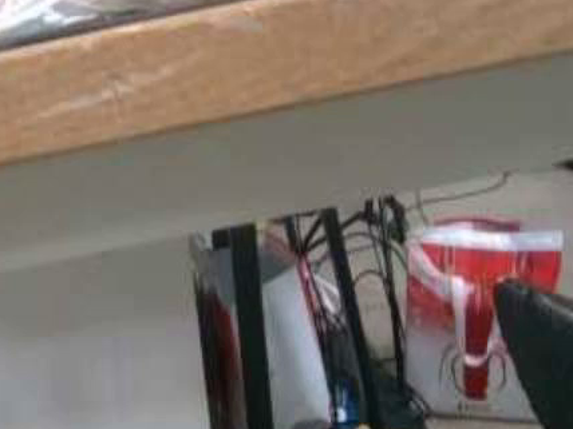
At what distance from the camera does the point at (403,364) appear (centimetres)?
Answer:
Estimated at 154.1 cm.
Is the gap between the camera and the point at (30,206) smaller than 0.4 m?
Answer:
Yes
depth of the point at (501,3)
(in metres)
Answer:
Approximately 0.183 m.
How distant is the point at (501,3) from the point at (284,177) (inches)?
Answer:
It's about 4.2 in.
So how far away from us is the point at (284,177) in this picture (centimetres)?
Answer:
That's 26.9 cm.
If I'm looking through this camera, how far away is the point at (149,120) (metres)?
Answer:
The depth is 0.170 m.
